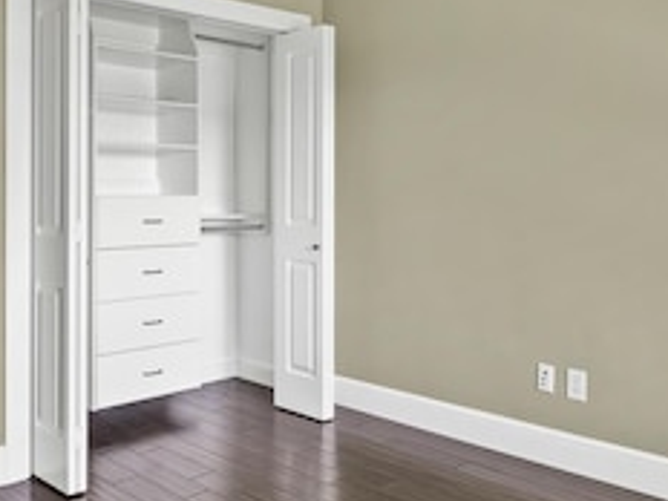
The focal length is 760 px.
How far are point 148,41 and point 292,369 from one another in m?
2.10

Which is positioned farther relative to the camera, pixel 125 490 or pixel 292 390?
pixel 292 390

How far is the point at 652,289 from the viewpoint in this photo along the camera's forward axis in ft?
10.7

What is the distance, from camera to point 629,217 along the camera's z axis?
130 inches

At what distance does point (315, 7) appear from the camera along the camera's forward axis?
14.6 feet

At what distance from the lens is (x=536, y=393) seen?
3.63m

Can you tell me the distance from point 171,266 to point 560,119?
211cm

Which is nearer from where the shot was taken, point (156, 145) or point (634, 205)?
point (634, 205)

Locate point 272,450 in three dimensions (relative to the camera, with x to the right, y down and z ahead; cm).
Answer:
(-31, 94, 366)

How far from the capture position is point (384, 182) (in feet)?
13.8

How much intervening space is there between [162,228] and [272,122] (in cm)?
88

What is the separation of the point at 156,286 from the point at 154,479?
3.67ft

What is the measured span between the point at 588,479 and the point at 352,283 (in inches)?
62.4

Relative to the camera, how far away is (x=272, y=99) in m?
4.30

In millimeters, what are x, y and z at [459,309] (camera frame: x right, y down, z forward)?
(608, 284, 3897)

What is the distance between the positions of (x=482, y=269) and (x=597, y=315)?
59 cm

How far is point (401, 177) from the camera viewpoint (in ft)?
13.5

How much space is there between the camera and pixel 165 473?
131 inches

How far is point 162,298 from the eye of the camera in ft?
13.3

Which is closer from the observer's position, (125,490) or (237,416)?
(125,490)

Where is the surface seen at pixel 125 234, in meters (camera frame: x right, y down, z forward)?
(-1.11, -0.09, 3.93)
